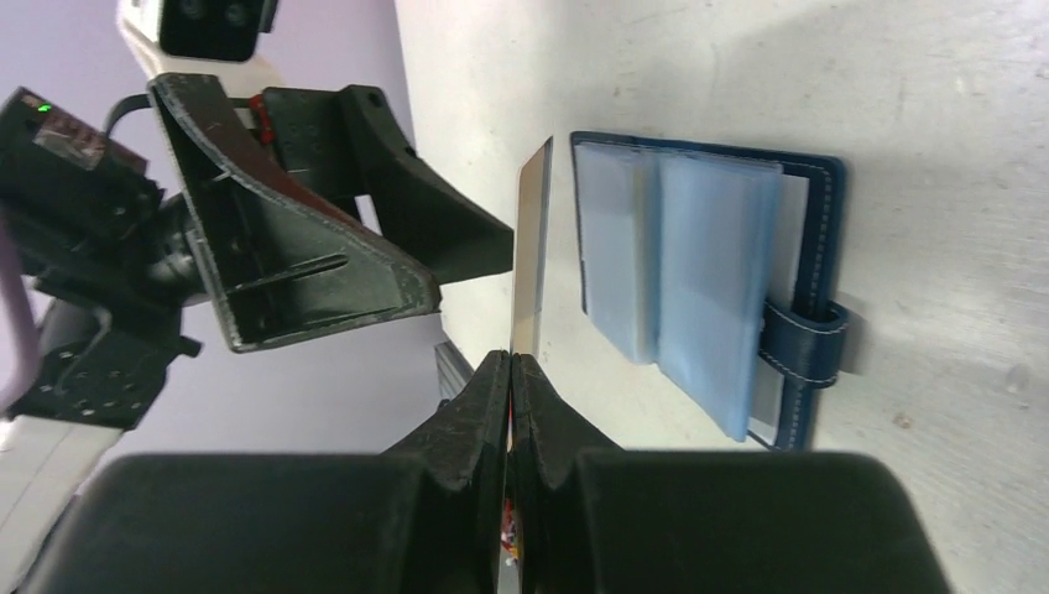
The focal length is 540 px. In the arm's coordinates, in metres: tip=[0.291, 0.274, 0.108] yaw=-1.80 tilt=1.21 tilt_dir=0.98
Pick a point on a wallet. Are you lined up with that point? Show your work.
Wallet: pixel (708, 219)
Going straight down, the gripper lands at: (740, 304)
Gap right in the picture ≈ -0.026 m
Gap up in the picture ≈ 0.020 m
Picture right, in the arm's axes = (cos(yaw), sin(yaw)) = (cos(-1.80), sin(-1.80)) = (-0.227, -0.974)
Picture up, in the arm's axes = (-sin(yaw), cos(yaw)) = (0.974, -0.227)
Move = gap right × picture right + gap up × picture up = -0.026 × (-0.227, -0.974) + 0.020 × (0.974, -0.227) = (0.025, 0.021) m
Goal = tip + move = (0.291, 0.274) + (0.025, 0.021) = (0.316, 0.295) m
Distance to move = √(0.025² + 0.021²) = 0.033 m
Lined up (within 0.02 m)? 0.033 ≥ 0.02, so no
